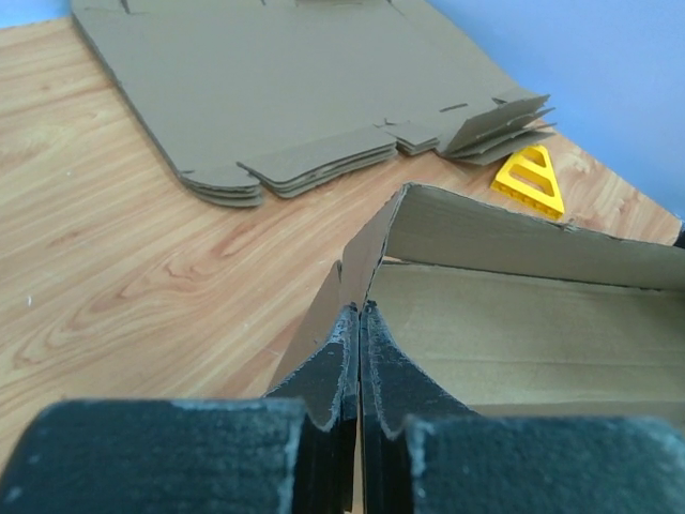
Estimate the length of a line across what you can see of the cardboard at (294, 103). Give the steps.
Actual span ≈ 50.4 cm
Edges: (128, 103), (544, 103)
Apparent span = 544 − 128 = 416 px
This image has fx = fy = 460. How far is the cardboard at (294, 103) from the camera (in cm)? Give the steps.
Depth = focal length × actual span ÷ apparent span = 460 × 50.4 ÷ 416 = 55.7 cm
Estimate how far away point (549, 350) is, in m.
0.198
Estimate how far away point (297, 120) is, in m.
0.515
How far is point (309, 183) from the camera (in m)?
0.457
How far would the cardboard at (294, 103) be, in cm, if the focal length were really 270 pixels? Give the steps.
Depth = focal length × actual span ÷ apparent span = 270 × 50.4 ÷ 416 = 32.7 cm
